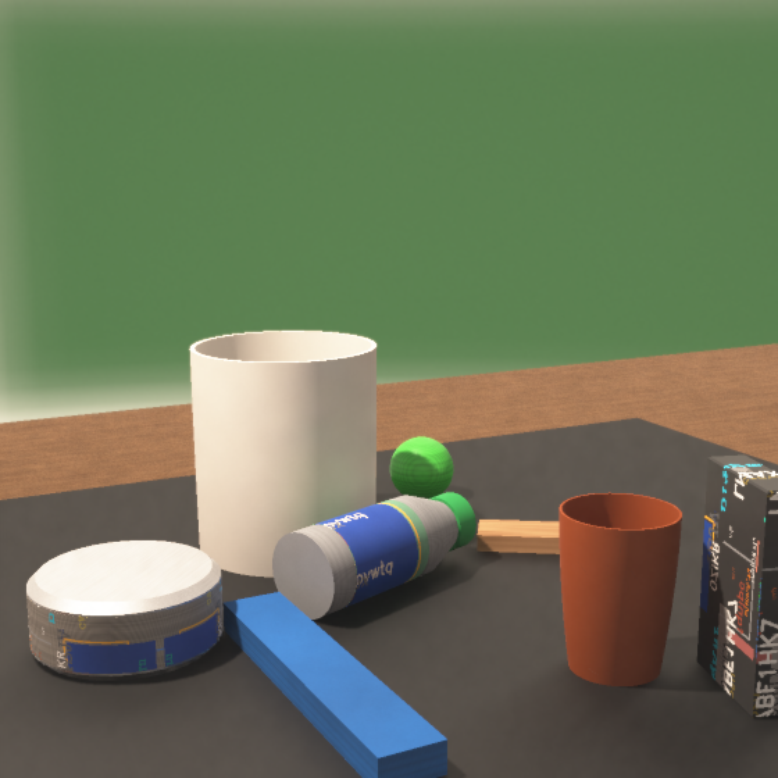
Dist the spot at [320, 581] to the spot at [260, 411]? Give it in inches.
4
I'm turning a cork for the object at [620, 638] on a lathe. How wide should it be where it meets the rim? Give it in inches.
2
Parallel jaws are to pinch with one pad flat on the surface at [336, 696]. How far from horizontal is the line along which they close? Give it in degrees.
90
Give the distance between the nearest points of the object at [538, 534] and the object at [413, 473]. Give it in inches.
2
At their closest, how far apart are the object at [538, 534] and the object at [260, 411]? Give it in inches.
2
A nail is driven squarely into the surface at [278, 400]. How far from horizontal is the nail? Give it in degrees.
0
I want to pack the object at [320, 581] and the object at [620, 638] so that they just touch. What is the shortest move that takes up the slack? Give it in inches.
4
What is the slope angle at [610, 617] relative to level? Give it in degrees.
85
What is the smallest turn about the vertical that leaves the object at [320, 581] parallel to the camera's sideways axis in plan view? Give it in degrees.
48
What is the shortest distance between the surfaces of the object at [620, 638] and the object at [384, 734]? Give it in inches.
3
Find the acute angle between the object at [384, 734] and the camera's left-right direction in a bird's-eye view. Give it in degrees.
63
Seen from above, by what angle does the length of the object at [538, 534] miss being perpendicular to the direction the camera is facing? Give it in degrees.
7
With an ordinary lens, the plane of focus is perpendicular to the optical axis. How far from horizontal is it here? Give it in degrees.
78
